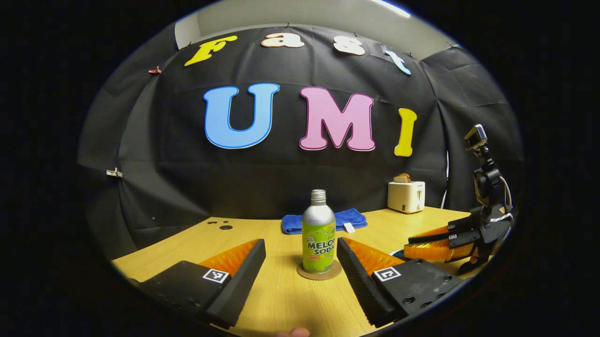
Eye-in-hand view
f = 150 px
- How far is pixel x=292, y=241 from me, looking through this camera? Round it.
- around 37 centimeters
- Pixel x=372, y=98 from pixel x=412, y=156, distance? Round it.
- around 39 centimeters
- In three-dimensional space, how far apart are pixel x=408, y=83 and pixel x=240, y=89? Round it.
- around 96 centimeters
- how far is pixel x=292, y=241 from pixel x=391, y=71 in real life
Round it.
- around 108 centimeters
